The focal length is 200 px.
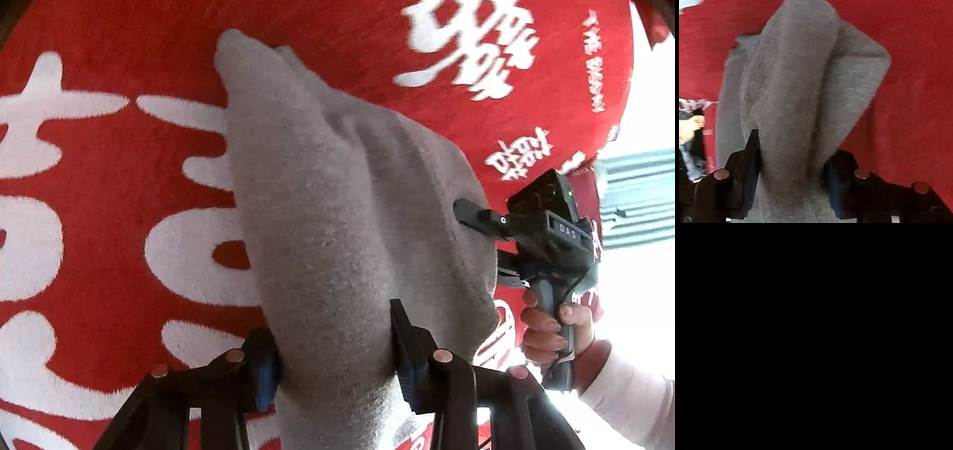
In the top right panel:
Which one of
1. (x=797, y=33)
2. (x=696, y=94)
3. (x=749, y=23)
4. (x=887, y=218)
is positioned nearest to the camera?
(x=887, y=218)

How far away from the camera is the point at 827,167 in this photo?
3.90 inches

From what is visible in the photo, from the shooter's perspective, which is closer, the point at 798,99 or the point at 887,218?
the point at 887,218

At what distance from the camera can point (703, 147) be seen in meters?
0.976

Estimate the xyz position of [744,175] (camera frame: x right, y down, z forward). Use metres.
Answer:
(-0.030, 0.029, 0.082)

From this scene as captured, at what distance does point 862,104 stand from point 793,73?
1.50 inches

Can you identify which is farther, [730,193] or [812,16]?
[812,16]

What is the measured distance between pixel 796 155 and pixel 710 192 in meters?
0.044

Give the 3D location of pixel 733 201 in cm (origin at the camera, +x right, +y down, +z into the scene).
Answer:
(-3.1, 3.7, 7.1)

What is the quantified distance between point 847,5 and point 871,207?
14.5cm

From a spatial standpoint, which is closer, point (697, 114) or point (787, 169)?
point (787, 169)

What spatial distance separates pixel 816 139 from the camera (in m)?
0.102

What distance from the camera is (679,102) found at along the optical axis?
0.683 meters

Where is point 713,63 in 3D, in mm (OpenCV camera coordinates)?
(-158, -72, 280)

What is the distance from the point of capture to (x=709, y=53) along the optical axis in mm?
240

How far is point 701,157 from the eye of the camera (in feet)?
3.245

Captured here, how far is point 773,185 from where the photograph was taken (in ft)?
0.327

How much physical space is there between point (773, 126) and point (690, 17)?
145mm

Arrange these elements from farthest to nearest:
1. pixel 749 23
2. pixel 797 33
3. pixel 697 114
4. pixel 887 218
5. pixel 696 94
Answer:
pixel 697 114
pixel 696 94
pixel 749 23
pixel 797 33
pixel 887 218

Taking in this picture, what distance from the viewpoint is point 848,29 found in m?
0.103

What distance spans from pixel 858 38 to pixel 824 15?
22 mm

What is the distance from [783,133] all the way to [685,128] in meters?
1.047

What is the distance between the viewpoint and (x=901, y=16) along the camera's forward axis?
5.31 inches
